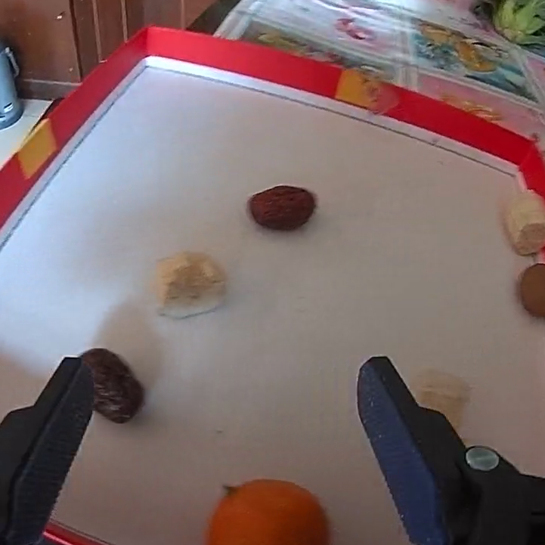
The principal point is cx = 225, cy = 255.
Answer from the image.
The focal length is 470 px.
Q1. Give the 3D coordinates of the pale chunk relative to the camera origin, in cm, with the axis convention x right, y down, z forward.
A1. (-1.2, 1.3, 15.5)

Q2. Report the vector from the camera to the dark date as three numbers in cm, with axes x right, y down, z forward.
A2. (-3.2, 4.1, 13.2)

